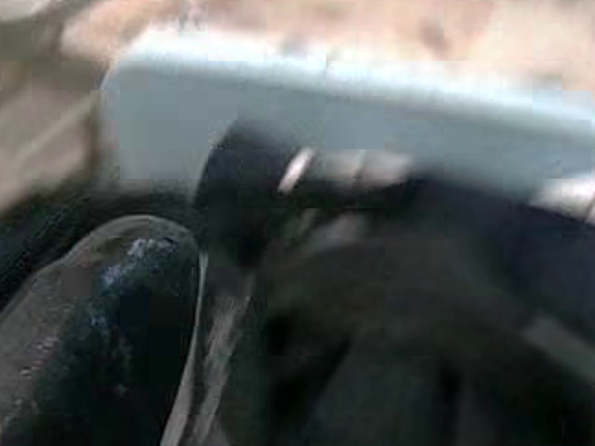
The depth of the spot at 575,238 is 32.7cm.
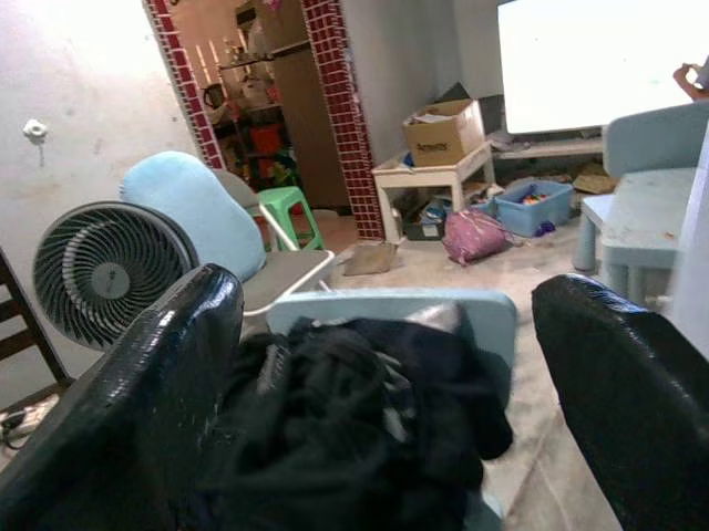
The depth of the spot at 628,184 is 128.3cm.
